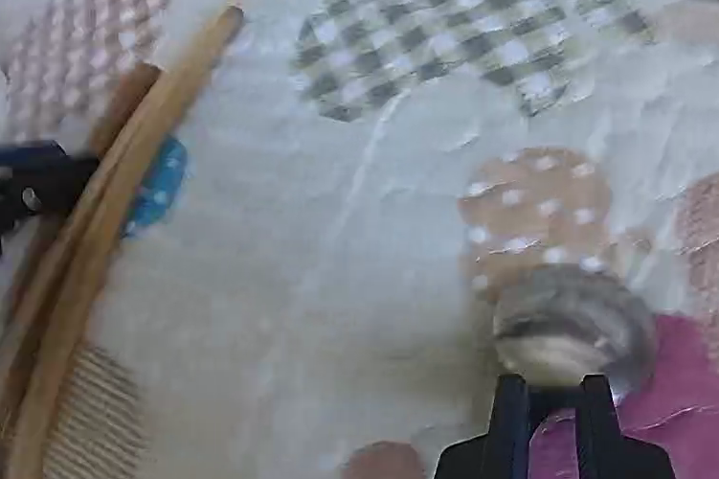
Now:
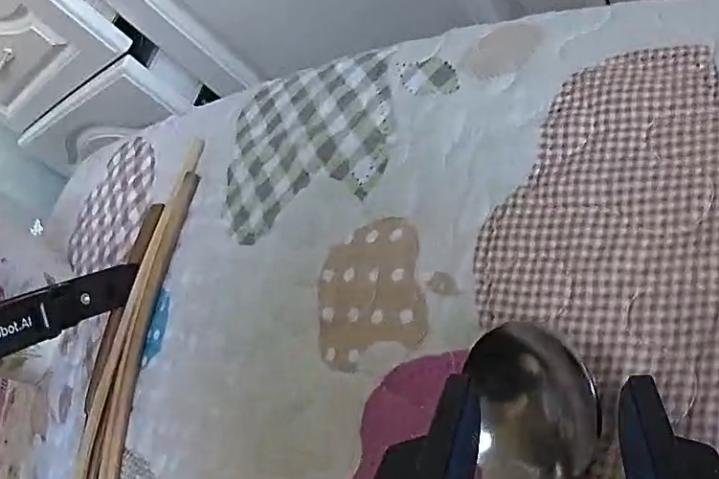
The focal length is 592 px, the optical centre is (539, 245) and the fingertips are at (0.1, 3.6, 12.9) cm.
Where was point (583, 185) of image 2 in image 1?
out of view
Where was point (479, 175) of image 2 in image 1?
[681, 141]
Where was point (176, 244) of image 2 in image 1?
[202, 90]
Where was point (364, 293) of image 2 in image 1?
[532, 224]
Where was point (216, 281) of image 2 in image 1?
[279, 152]
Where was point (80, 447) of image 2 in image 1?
[7, 324]
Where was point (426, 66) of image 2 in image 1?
[610, 5]
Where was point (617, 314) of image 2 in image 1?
out of view
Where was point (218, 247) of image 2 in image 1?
[283, 111]
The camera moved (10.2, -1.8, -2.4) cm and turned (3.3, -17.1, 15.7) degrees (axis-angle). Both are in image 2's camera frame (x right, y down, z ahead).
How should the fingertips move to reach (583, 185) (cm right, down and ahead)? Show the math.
In image 1: out of view, so can't triangulate
Estimated depth ≈ 16.4 cm
Right of the camera = (x - centre x) · depth / focal length = (583 - 539) · 16.4 / 592 = 1.2 cm
Down from the camera = (y - centre y) · depth / focal length = (185 - 245) · 16.4 / 592 = -1.7 cm
Offset = (right, down, depth) - fingertips = (1.2, -1.7, 16.4) - (0.1, 3.6, 12.9) = (1.1, -5.3, 3.5) cm
Would closing now pinch that exact spot? no
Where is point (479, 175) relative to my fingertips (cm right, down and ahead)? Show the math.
In image 1: (681, 141)
Lens distortion: small
Without the rotation = (681, 141) rotated by (-3.3, 17.1, -15.7) degrees = (849, 101)
Disparity in x = 849 - 479 = 370 px
Pixels from centre = 849 - 539 = 310 px
Depth = (focal length · move right - pixels from centre · move ahead) / disparity = (592 · 10.2 - 310 · (-2.4)) / 370 = (6038.4 - (-744)) / 370 = 6782.4 / 370 = 18.3 cm
Right of the camera = (x - centre x) · depth / focal length = (479 - 539) · 18.3 / 592 = -1.9 cm
Down from the camera = (y - centre y) · depth / focal length = (175 - 245) · 18.3 / 592 = -2.2 cm
Offset = (right, down, depth) - fingertips = (-1.9, -2.2, 18.3) - (0.1, 3.6, 12.9) = (-2.0, -5.8, 5.4) cm
Would closing now pinch that exact spot? no
